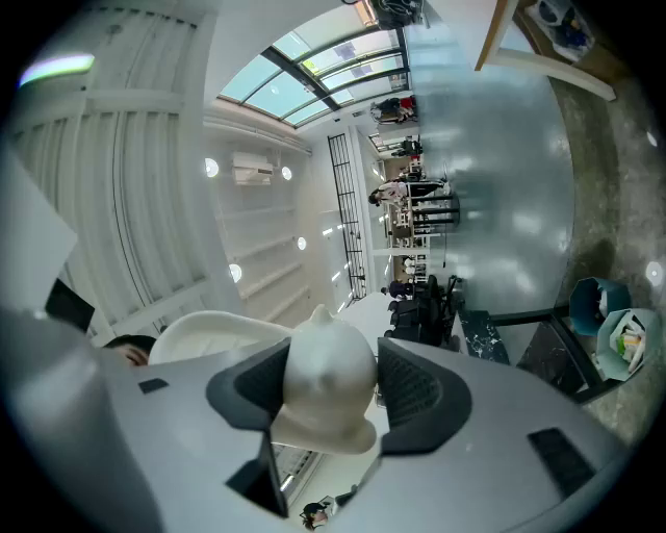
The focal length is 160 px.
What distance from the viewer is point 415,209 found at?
2.39 m

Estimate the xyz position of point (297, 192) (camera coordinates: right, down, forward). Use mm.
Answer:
(-1719, -3379, 7067)

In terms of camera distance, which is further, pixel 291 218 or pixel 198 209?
pixel 291 218

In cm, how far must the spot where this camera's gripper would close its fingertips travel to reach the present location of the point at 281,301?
758.6

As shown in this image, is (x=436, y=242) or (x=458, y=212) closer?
(x=458, y=212)

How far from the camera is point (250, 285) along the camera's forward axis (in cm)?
572.8

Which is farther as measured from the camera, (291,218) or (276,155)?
(291,218)

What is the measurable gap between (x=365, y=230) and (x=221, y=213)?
5614 millimetres

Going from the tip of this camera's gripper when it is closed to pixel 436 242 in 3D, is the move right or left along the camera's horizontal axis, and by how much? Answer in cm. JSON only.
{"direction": "right", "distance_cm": 308.3}

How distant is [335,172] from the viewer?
6441 mm

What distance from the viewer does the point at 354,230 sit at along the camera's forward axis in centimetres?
737.6

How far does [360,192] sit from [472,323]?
21.568 ft

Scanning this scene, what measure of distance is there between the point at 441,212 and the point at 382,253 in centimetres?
471.4

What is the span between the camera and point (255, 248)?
574.8 centimetres

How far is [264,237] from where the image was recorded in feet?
20.15

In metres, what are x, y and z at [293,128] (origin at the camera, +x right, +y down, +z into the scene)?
(-1.574, -5.402, 5.124)

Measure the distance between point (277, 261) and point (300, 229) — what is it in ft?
6.59

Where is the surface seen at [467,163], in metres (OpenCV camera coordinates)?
(1.622, -1.193, 1.368)

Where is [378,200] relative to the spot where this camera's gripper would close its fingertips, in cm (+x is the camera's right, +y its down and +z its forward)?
(84.9, -122.0, 266.9)

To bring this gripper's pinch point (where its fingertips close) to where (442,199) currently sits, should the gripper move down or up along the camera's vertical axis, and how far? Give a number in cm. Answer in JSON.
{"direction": "up", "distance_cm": 112.4}

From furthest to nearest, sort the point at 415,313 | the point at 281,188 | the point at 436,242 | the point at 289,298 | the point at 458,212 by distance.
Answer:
1. the point at 289,298
2. the point at 281,188
3. the point at 436,242
4. the point at 415,313
5. the point at 458,212

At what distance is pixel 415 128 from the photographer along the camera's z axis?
4.25 metres

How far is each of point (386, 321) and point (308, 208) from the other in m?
6.20

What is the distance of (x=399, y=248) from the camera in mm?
6348

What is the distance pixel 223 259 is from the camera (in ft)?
4.69

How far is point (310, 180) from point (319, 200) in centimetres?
108.0

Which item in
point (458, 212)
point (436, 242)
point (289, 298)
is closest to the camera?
point (458, 212)
